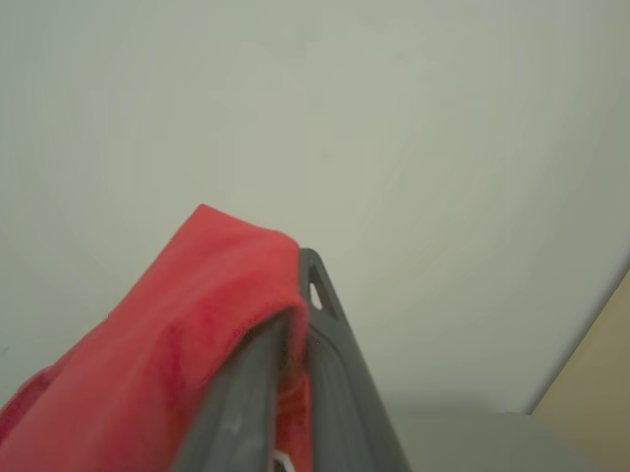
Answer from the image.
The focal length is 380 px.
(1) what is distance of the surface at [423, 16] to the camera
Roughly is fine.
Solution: 418 mm
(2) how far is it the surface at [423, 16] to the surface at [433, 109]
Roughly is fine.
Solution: 102 mm
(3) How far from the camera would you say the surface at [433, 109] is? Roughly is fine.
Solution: 465 mm
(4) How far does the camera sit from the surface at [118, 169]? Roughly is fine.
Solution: 406 mm
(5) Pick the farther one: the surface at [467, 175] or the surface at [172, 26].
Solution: The surface at [467, 175]
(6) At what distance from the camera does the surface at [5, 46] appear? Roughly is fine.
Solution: 341 mm
